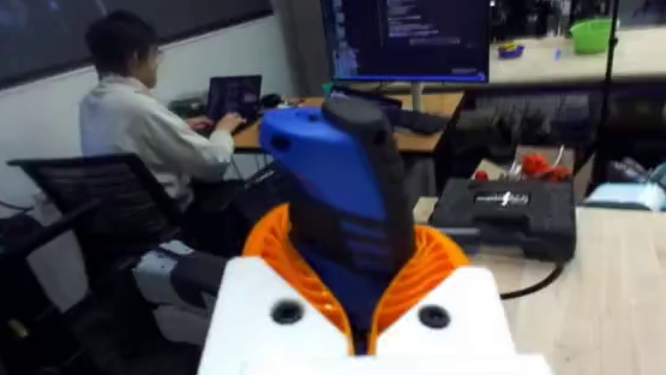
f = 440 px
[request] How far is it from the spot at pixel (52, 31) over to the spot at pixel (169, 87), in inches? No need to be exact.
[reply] I get 24 inches.
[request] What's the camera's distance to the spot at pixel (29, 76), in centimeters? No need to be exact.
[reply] The camera is 185 centimeters from the spot at pixel (29, 76).
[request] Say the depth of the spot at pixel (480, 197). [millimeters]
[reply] Estimated at 752 millimeters.
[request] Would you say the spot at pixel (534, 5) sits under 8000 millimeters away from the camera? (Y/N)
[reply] Y
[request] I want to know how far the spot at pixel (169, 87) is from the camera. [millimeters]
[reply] I'd estimate 2438 millimeters.
